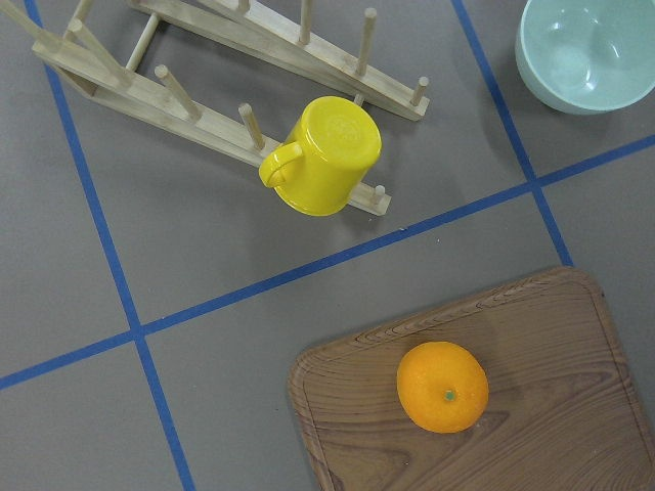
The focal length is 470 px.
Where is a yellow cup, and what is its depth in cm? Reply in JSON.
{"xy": [314, 171], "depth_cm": 35.0}
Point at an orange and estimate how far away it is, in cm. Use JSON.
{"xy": [442, 378], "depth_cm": 37.8}
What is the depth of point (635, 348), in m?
0.45
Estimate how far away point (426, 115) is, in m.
0.46
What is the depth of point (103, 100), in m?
0.44
